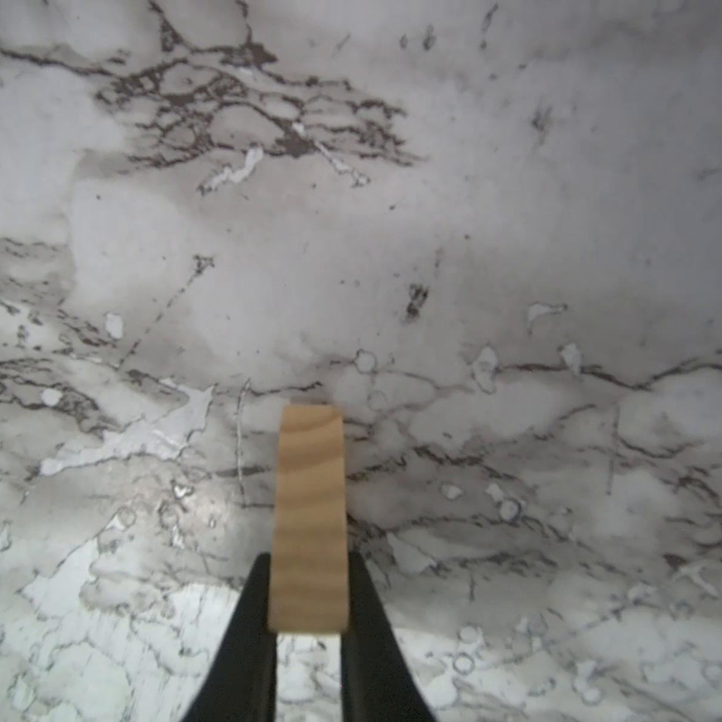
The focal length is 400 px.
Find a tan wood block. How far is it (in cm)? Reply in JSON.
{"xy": [307, 562], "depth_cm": 7.8}
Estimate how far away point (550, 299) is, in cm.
8.8
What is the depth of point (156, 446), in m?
0.099
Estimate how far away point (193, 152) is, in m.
0.089
